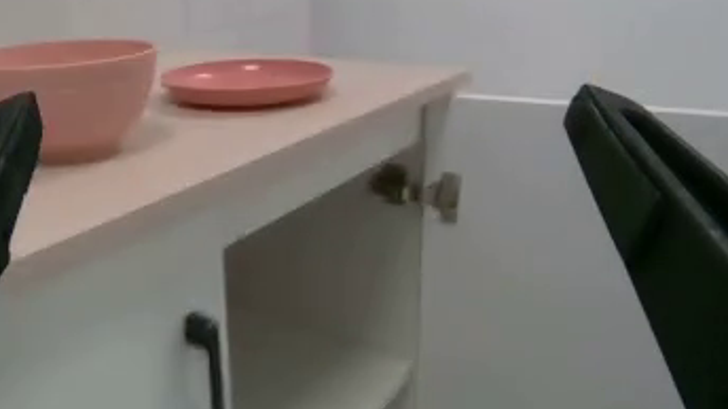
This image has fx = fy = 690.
Pixel 494,202 sits 81.4cm from the camera.
Between pixel 570,278 and pixel 337,147, the one that comes first in depth is pixel 337,147.
Weighing pixel 293,268 against the pink bowl at 56,94 for camera distance, the nearer is the pink bowl at 56,94.
Taking pixel 676,225 as the reference, pixel 252,323 is farther away by 88.3cm.
Pixel 117,85 is at a depth of 49.0cm.
The pink bowl at 56,94 and pixel 570,278 sit about 58.8cm from each other.
